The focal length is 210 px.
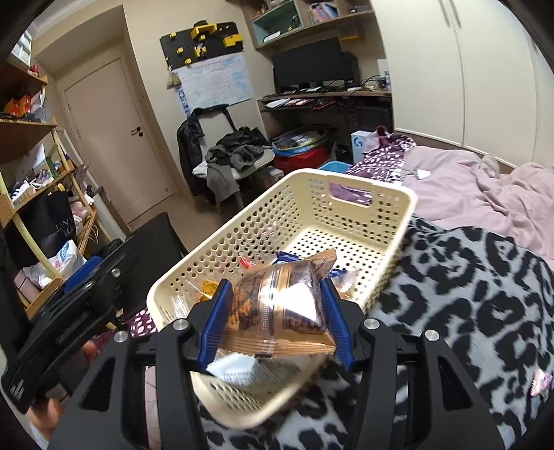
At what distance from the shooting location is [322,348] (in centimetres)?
8.4

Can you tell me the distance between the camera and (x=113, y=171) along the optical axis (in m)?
1.971

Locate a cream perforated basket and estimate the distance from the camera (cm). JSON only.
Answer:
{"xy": [262, 221], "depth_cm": 30.1}

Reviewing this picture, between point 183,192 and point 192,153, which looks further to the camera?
point 183,192

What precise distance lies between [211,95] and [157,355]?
2.146 metres

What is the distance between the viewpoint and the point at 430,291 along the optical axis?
16.2 centimetres

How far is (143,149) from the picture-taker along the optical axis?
6.916 feet

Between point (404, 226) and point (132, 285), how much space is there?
0.895m

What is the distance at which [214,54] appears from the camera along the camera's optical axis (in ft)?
4.801

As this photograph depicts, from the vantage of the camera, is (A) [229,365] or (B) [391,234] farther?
(B) [391,234]

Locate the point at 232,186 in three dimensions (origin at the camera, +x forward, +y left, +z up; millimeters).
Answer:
(1278, 270, 262)

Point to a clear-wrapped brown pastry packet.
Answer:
(277, 311)

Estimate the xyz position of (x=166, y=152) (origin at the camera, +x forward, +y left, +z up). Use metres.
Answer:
(1.823, 1.089, 0.756)

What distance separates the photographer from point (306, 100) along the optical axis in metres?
1.382

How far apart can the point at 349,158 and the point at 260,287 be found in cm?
149.2

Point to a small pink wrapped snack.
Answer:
(540, 380)

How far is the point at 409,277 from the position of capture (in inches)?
7.31

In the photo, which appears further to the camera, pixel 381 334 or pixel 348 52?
pixel 348 52

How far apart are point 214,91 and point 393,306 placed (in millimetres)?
2144

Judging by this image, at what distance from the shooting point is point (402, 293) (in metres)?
0.175
